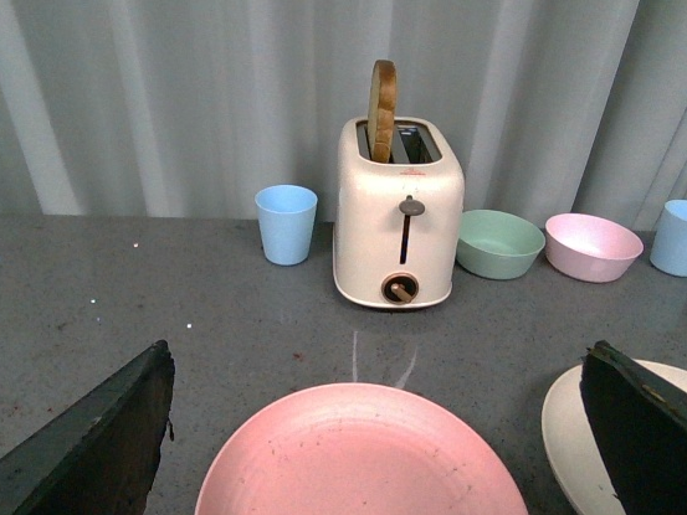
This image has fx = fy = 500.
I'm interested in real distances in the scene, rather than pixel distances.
[request] Between the point at (x=677, y=469) and the point at (x=141, y=412), what's the distance?
[reply] 8.6 centimetres
[request] What is the depth value of the point at (x=541, y=292)?
[reply] 61.8 centimetres
[request] When you look at this picture and think about how far things are from the camera, which would you say is nearer, the point at (x=681, y=330) or the point at (x=677, y=469)?
[reply] the point at (x=677, y=469)
[request] Camera distance of the point at (x=262, y=325)?
[reply] 53.6 centimetres
